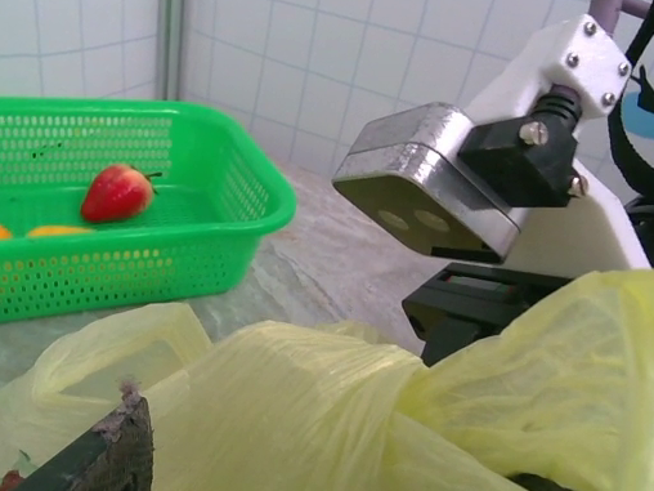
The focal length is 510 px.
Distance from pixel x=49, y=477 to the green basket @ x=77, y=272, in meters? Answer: 0.340 m
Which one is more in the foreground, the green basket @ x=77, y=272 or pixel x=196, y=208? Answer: the green basket @ x=77, y=272
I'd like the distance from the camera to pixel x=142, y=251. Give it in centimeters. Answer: 37.8 cm
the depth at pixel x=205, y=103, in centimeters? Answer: 82.8 cm
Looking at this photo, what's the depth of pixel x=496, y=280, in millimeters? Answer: 171 mm
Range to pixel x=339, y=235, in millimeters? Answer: 596 mm
